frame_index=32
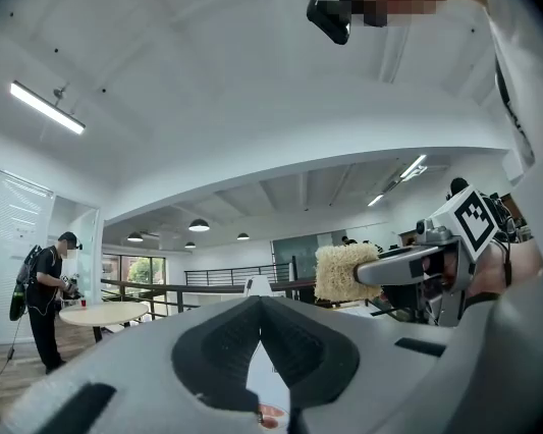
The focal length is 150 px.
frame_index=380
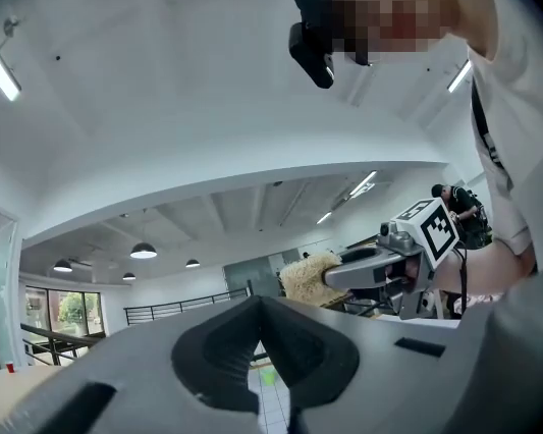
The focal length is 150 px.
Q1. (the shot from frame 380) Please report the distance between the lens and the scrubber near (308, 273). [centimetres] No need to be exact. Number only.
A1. 18

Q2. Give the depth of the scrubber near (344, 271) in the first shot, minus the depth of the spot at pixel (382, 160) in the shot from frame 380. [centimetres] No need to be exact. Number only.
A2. -158

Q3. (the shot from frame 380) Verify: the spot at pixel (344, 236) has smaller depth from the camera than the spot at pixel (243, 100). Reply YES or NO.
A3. NO.

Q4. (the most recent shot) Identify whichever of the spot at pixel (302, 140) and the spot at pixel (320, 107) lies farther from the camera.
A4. spot at pixel (320, 107)

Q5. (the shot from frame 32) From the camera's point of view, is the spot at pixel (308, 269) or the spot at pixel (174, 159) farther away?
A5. spot at pixel (308, 269)

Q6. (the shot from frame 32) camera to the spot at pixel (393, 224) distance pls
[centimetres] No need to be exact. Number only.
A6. 645

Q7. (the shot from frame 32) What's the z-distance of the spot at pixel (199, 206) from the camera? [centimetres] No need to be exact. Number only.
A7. 555

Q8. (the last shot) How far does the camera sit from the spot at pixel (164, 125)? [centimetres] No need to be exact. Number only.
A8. 137

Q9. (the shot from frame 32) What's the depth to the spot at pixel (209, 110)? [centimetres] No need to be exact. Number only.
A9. 200

